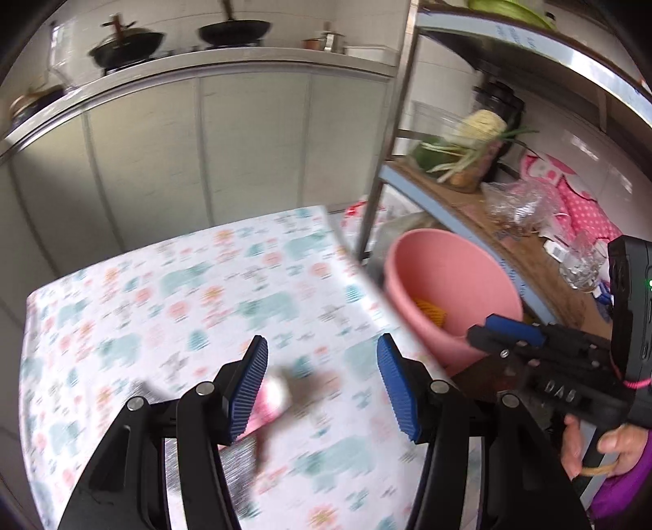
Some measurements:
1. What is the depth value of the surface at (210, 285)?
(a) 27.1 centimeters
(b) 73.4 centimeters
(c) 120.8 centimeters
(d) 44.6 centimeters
(a)
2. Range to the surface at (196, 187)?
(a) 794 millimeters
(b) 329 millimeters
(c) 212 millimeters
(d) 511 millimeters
(a)
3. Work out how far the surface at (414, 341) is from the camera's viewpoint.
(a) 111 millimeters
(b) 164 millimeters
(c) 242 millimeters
(c)
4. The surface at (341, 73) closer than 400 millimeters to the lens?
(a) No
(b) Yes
(a)
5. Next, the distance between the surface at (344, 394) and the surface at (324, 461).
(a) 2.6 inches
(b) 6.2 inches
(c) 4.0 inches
(a)
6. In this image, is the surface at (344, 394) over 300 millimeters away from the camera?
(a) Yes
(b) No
(b)
